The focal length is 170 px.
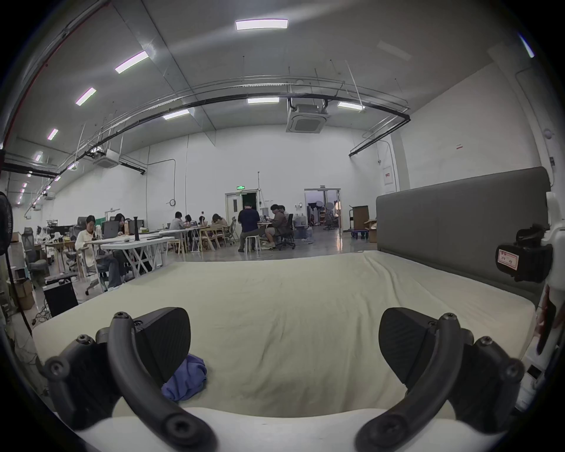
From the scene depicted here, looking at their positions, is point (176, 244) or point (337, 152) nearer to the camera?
point (176, 244)

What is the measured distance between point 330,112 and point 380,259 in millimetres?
7252

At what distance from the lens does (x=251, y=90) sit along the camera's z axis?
4350mm

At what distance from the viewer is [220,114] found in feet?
18.578

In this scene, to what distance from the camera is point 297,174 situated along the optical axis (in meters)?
7.310

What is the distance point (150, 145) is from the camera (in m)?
6.451

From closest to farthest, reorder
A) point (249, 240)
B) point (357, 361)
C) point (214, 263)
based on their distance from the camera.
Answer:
point (357, 361) → point (214, 263) → point (249, 240)

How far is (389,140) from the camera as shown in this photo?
6332 millimetres

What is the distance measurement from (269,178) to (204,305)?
23.046 feet

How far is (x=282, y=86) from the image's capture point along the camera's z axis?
13.974ft

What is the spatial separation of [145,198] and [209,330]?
9253mm

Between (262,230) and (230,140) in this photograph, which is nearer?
(262,230)

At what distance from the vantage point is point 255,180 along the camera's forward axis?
715.3 cm

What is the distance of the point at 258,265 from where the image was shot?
1.277 m

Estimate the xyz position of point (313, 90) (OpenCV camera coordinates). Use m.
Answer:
(1.033, -4.631, 4.407)

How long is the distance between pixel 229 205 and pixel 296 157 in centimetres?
374.7

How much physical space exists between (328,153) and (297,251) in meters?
5.525

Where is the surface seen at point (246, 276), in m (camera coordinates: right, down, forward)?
(-0.233, 0.320, 1.027)

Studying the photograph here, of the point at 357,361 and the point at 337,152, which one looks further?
the point at 337,152

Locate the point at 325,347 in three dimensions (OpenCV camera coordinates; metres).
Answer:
(0.115, 0.329, 0.369)

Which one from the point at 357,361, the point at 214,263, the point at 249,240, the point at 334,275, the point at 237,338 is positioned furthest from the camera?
the point at 249,240

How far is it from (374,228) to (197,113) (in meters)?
7.102

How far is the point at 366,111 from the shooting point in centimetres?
561.3
